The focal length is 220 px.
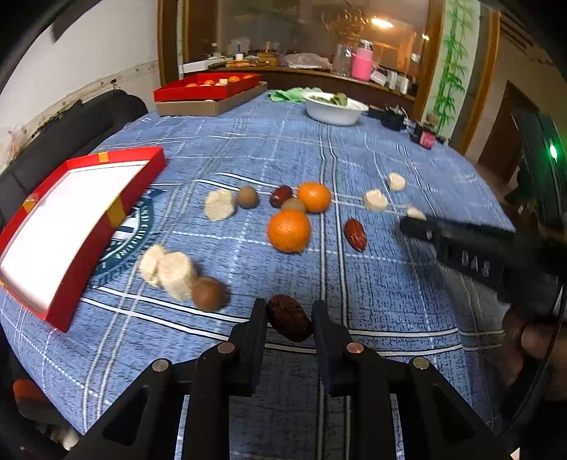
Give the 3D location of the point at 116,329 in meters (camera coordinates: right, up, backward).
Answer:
(-0.123, -0.057, -0.117)

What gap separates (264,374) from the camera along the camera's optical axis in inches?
4.42

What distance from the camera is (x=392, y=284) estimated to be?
0.524ft

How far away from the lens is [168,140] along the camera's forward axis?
0.316 meters

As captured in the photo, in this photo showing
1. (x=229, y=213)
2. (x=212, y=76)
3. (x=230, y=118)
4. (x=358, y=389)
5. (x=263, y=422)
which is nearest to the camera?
(x=358, y=389)

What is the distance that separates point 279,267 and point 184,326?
0.269 ft

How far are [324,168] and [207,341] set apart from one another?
23.2cm

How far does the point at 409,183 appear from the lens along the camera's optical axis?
270mm

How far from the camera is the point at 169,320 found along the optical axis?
129mm

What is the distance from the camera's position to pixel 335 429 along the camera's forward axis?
0.089m

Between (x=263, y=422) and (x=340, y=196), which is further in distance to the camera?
(x=340, y=196)

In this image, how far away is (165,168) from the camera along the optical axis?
0.838 feet

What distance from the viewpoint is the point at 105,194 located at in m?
0.205

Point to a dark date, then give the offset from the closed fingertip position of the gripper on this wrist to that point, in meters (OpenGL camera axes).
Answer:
(289,318), offset (0.002, -0.001, 0.019)

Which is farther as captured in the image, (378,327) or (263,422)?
(378,327)

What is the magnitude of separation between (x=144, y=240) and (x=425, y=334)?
253 millimetres

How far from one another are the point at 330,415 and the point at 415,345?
3.11 inches

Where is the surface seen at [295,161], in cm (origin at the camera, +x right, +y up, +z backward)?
(1.3, 11.7, -26.8)
